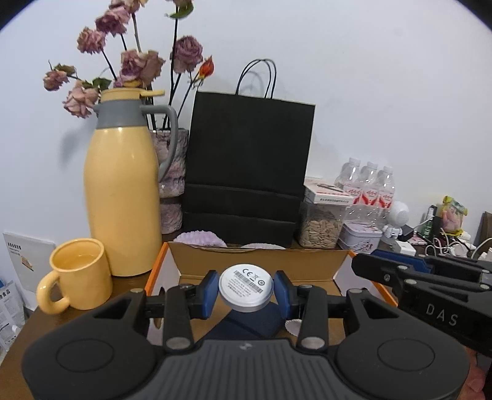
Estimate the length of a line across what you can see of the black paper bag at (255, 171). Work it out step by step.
True size ≈ 25.1 cm
Opposite edges: (185, 163), (304, 178)
Apparent size = √((304 − 185)² + (178 − 163)²) = 120 px
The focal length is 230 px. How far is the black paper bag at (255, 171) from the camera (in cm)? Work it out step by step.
Depth = focal length × true size / apparent size = 230 × 25.1 / 120 = 48.1 cm
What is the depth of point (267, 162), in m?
0.46
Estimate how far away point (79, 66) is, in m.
0.41
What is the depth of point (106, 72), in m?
0.43
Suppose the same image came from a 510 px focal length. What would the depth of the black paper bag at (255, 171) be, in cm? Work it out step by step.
Depth = focal length × true size / apparent size = 510 × 25.1 / 120 = 106.7 cm
